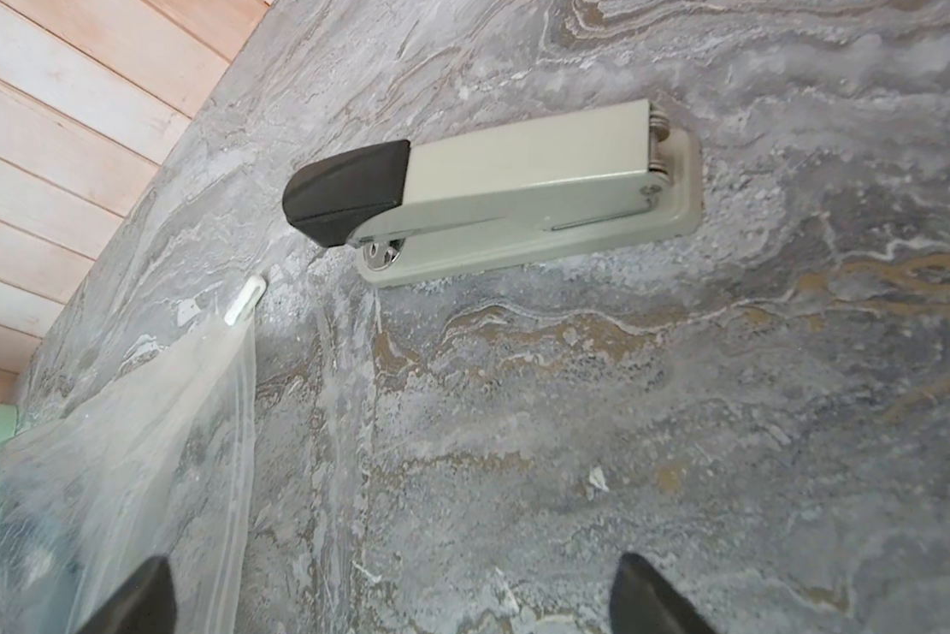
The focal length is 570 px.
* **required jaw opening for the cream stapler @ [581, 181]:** 2 inches
